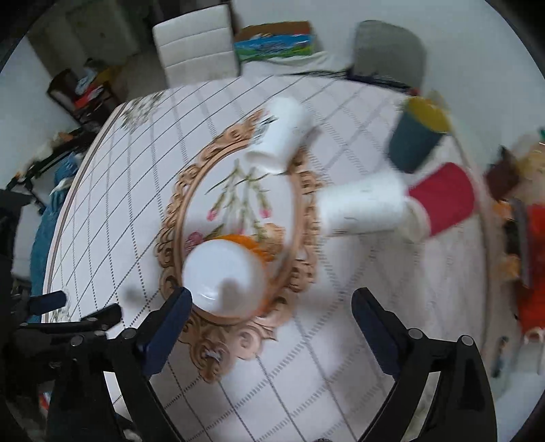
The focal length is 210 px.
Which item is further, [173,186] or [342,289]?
[173,186]

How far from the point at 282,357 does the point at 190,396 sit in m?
0.119

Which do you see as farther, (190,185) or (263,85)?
(263,85)

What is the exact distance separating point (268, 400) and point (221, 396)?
0.166ft

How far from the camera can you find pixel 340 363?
17.2 cm

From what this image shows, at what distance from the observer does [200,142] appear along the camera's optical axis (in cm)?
28.6

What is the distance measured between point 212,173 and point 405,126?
9.96 inches

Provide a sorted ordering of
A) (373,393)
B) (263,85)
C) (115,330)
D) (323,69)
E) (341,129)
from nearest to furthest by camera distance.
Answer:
(373,393)
(115,330)
(341,129)
(263,85)
(323,69)

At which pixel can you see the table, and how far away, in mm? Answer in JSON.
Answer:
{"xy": [341, 340], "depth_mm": 181}

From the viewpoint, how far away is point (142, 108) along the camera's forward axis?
14.00 inches

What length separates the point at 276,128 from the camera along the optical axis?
0.207 meters

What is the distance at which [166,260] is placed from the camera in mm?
225

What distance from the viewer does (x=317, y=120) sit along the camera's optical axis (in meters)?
0.283

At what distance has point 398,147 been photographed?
219 mm

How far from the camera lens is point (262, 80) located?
1.104ft

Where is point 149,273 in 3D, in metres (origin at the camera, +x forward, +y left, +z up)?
(0.221, 0.146, -0.054)

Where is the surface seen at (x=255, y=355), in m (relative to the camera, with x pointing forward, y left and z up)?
(0.183, 0.015, -0.126)

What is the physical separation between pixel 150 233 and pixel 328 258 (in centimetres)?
21.8
